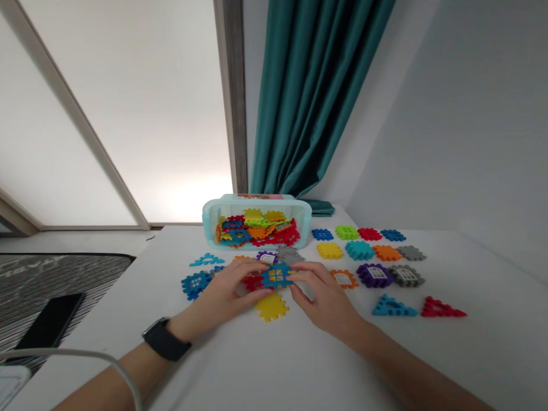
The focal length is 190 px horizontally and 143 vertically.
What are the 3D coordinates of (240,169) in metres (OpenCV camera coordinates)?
(-0.189, -0.270, 1.043)

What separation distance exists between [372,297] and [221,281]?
0.976 ft

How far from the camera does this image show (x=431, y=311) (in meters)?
0.349

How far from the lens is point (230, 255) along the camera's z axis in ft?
1.464

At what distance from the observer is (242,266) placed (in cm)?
28.8

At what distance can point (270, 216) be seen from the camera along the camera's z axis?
523 mm

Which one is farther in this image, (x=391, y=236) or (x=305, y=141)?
(x=305, y=141)

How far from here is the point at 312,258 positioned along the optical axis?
0.461 metres

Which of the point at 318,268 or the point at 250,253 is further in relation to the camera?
the point at 250,253

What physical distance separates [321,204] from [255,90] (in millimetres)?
866

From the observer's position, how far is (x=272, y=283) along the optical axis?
38.1 centimetres

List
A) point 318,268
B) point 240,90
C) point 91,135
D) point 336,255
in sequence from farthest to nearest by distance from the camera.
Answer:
1. point 91,135
2. point 240,90
3. point 336,255
4. point 318,268

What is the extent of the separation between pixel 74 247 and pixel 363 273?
174.1 cm

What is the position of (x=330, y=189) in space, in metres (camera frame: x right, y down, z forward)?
(0.359, -0.136, 1.206)

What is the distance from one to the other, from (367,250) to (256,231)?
28.2cm

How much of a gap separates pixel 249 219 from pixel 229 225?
58mm

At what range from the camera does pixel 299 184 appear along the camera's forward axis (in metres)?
0.959

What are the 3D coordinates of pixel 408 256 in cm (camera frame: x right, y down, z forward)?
(33.5, 16.8, 48.0)

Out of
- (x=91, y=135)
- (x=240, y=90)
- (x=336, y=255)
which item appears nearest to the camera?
(x=336, y=255)

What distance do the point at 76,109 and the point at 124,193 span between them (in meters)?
0.641

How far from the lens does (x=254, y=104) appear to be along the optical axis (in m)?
0.836

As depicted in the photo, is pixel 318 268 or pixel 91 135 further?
pixel 91 135

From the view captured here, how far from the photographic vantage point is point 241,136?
91.2cm
